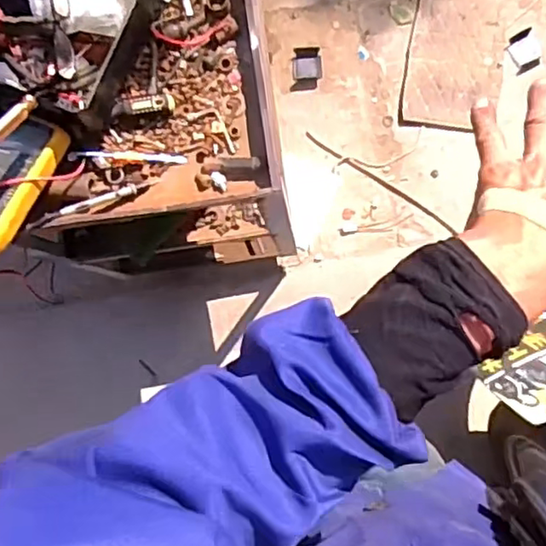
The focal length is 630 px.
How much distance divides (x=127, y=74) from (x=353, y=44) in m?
0.797

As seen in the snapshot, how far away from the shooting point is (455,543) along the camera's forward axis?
0.458m

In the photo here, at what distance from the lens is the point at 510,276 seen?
0.340 metres

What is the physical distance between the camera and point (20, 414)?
1462 millimetres

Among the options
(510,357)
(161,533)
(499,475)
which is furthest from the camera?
(499,475)

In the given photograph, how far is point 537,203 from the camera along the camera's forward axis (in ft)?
1.196

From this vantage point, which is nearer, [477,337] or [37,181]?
[477,337]

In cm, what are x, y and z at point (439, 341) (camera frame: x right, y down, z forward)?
(8.7, 3.6, 32.5)

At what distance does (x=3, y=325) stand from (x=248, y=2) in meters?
0.985

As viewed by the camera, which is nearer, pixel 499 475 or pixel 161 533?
pixel 161 533

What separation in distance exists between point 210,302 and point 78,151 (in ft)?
2.203

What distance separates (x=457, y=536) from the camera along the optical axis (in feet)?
1.551

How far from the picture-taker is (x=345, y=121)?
4.751ft

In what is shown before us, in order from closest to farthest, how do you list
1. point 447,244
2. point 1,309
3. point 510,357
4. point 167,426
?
1. point 167,426
2. point 447,244
3. point 510,357
4. point 1,309

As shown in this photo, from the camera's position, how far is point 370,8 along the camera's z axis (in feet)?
4.775

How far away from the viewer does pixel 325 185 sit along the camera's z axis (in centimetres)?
144.5

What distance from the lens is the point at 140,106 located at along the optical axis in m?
0.796

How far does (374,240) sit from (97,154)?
0.765 metres

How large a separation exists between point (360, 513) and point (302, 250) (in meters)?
0.963

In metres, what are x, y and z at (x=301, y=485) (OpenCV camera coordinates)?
(0.014, 0.101, 0.299)

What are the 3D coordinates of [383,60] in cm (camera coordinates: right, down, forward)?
(25.6, -49.1, 144.6)

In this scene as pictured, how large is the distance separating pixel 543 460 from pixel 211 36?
886 mm

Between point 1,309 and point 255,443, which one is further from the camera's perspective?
point 1,309
